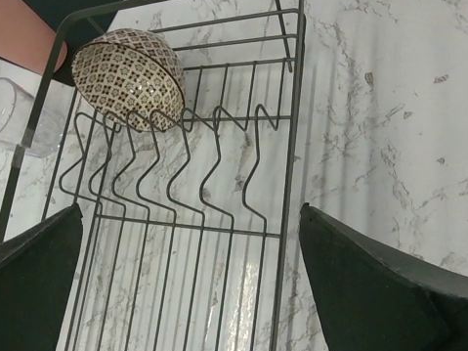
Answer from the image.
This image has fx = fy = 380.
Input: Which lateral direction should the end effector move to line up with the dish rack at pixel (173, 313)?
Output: left
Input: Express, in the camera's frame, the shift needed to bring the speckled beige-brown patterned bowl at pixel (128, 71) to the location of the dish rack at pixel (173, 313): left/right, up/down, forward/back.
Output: 3.9cm to the right, 22.7cm down, 2.2cm forward
